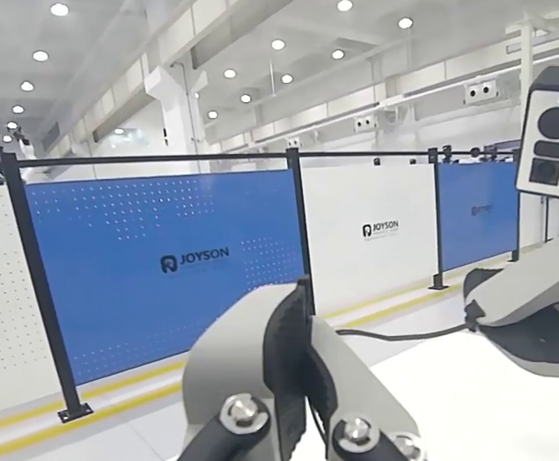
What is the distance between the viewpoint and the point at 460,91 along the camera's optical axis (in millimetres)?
5500

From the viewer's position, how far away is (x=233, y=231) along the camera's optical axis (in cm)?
249.1

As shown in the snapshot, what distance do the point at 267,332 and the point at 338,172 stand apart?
2937 millimetres

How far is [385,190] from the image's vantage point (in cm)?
318.5

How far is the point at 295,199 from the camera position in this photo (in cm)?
272.7

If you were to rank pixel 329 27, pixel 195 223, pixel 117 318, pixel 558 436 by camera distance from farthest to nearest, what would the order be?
pixel 329 27, pixel 195 223, pixel 117 318, pixel 558 436

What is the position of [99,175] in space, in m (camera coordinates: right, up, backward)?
(-0.916, 0.277, -2.264)

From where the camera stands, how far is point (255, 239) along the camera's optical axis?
256.2cm

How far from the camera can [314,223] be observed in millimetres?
2856

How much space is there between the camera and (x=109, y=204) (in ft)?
6.989

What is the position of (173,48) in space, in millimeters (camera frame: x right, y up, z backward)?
(-1272, 2162, -5602)

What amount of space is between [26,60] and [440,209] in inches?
203.03

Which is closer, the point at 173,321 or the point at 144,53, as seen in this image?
the point at 173,321

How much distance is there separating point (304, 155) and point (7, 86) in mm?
4963

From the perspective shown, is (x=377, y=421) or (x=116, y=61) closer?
(x=377, y=421)

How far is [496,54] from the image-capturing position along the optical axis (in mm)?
5153

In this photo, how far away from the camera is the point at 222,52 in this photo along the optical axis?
235.67 inches

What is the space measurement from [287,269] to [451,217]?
5.507ft

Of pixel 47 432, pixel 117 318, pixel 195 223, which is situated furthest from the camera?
pixel 195 223

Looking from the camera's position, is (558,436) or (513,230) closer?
(558,436)

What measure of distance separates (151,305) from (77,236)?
48.6 cm

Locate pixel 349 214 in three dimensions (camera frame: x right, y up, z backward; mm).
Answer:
(487, 110, -3008)

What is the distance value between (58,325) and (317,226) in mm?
1662
